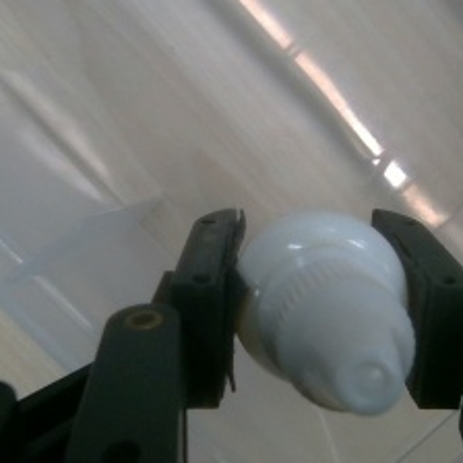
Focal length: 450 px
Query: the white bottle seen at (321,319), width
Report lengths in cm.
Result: Around 3.0 cm, I'd say.
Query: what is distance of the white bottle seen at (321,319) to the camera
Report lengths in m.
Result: Maybe 0.069 m.
